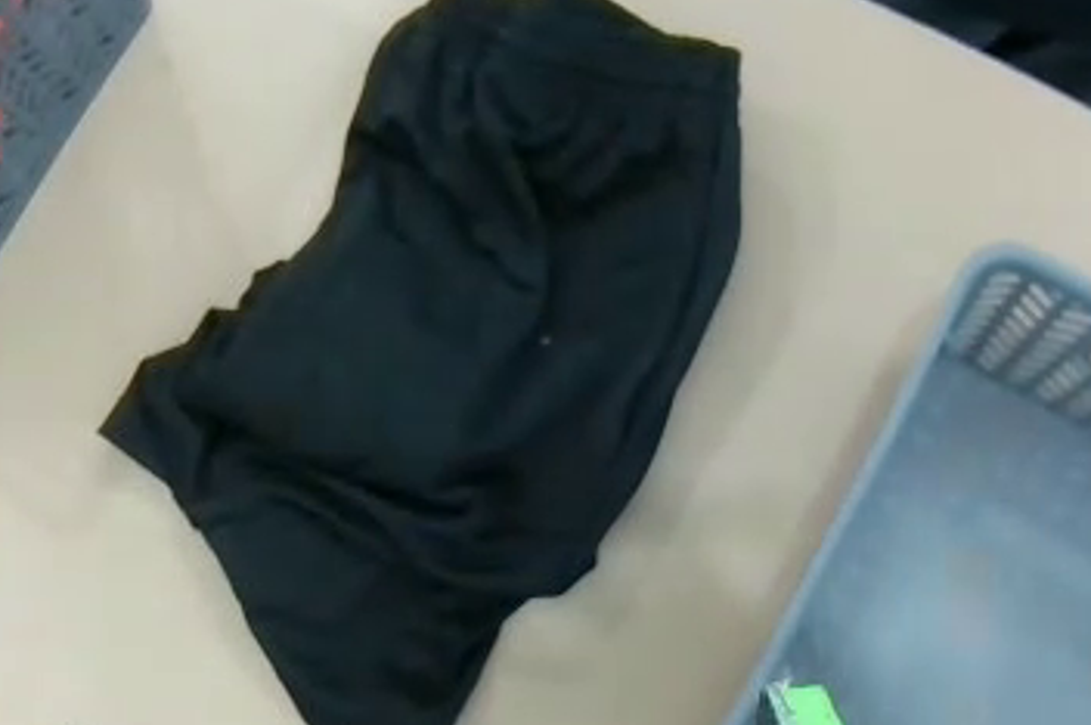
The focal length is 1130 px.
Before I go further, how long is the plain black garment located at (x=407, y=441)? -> 33 cm.
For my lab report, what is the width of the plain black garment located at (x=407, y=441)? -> 19 cm.
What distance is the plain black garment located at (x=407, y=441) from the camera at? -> 49 cm.
